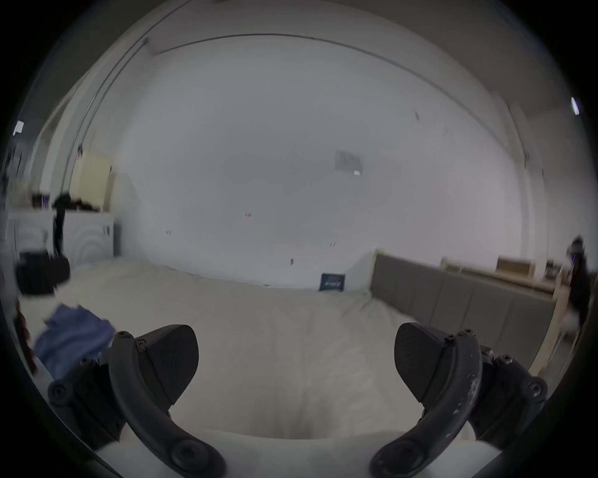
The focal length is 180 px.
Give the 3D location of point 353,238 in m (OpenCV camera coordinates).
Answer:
(0.393, -0.007, 1.240)

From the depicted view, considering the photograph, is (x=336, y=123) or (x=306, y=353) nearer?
(x=306, y=353)

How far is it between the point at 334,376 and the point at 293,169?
1.185 metres

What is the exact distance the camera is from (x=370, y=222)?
1.247 m

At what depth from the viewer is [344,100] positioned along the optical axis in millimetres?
1185

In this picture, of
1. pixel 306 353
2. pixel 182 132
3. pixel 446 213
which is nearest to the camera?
pixel 306 353

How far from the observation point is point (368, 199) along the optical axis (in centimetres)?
123.9

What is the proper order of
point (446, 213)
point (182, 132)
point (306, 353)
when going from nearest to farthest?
point (306, 353) → point (182, 132) → point (446, 213)

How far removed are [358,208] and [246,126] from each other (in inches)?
41.48

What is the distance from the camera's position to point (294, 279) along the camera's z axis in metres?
1.214

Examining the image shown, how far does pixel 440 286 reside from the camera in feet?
1.735

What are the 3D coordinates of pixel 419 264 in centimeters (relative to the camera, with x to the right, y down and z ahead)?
(55.7, 11.8, 69.3)

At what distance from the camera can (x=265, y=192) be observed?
1.169 metres

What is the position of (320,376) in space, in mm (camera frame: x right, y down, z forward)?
(58, 365, 376)

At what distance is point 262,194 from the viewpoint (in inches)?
45.96

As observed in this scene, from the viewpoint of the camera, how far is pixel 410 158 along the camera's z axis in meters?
1.263

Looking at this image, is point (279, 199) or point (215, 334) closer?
point (215, 334)

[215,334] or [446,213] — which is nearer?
[215,334]

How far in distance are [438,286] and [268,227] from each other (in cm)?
102.8

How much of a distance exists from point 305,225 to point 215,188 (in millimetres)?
695

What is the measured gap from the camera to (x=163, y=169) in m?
1.077

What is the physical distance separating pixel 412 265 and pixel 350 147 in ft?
3.172

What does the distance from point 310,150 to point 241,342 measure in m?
1.235
